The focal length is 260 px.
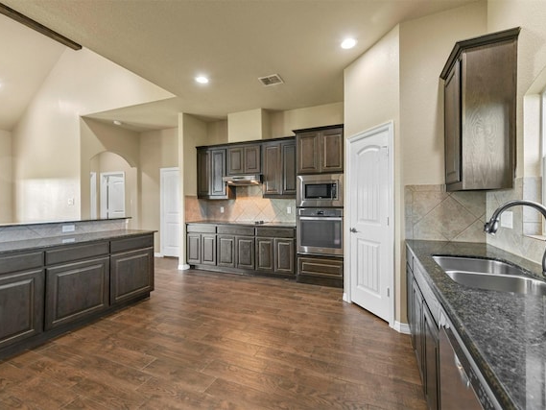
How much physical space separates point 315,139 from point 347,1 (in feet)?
6.38

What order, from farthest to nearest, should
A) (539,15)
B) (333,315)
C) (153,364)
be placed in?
(333,315)
(153,364)
(539,15)

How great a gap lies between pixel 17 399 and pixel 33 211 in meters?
5.71

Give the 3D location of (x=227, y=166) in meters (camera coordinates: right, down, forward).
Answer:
(-0.85, -0.74, 5.06)

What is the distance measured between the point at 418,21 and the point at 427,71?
49 centimetres

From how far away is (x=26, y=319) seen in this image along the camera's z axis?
7.59ft

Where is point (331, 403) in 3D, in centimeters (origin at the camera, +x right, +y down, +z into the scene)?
(37, 125, 164)

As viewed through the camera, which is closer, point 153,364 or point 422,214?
point 153,364

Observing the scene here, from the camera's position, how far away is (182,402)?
169cm

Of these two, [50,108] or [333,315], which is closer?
[333,315]

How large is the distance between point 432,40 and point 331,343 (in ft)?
9.75

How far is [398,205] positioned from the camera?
2.54 metres

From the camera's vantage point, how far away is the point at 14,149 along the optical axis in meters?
6.35

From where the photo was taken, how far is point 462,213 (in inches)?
93.2

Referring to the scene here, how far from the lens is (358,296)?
3.13m

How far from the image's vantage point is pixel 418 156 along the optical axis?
2.47 metres

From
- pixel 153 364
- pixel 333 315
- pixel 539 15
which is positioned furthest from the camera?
pixel 333 315

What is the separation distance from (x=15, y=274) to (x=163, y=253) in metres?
4.16

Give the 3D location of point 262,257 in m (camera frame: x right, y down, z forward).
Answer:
(-0.17, 0.90, 4.48)

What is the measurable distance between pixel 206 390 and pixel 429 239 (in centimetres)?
227

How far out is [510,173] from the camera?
72.3 inches

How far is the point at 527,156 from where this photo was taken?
173 cm
